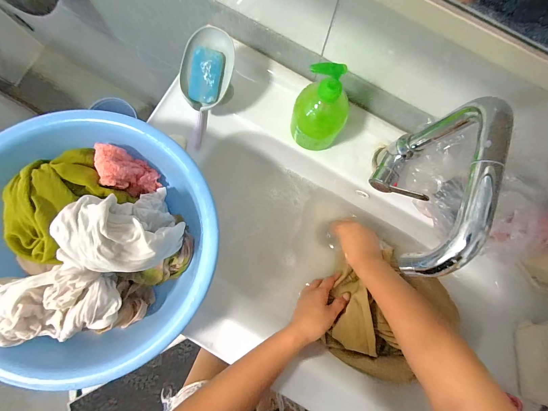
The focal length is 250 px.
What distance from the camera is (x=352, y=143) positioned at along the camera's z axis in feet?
1.482

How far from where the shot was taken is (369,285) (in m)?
0.410

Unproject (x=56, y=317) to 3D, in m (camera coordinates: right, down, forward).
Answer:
(-0.269, 0.139, 0.316)

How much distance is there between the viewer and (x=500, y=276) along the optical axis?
0.441 metres

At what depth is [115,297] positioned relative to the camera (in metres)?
0.332

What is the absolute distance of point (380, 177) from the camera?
1.277 ft

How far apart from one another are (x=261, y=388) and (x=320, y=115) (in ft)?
1.247

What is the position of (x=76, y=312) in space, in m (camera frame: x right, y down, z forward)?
(-0.241, 0.130, 0.311)

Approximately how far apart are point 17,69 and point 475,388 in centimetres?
170.2

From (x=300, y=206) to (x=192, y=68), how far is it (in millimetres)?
302

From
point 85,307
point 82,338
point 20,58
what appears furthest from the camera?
point 20,58

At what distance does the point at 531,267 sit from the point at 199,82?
603 mm

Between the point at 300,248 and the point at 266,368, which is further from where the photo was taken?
the point at 300,248

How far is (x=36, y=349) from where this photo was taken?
0.329 metres

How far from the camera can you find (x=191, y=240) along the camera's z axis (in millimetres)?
411

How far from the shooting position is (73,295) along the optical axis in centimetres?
31.0

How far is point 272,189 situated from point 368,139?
0.654 feet

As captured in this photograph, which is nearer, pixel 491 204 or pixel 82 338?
pixel 491 204

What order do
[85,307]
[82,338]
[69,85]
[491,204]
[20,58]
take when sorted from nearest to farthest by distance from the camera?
[491,204] → [85,307] → [82,338] → [20,58] → [69,85]

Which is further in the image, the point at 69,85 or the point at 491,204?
the point at 69,85

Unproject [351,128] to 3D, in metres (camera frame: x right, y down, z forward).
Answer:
(0.137, -0.136, 0.448)

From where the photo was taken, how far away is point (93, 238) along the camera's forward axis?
0.281 metres

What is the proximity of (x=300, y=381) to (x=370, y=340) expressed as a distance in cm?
13.3
